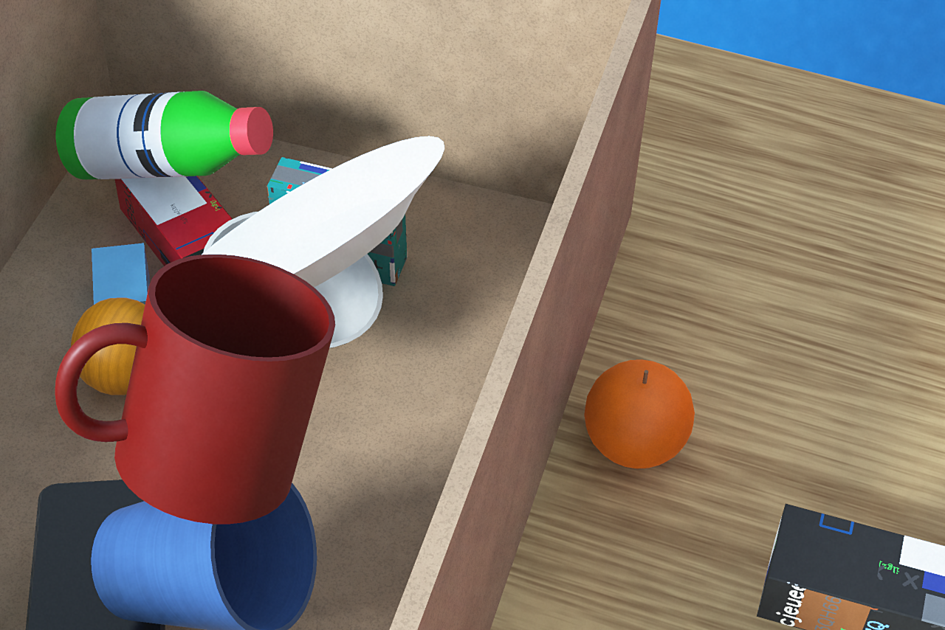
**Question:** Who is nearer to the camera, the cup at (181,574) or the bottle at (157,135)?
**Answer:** the cup

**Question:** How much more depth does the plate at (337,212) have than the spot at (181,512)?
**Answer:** 9 inches

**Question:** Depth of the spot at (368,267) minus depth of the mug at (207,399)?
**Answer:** 12 inches

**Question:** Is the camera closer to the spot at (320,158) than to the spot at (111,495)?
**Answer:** nope

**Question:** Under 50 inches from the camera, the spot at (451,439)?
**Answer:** yep

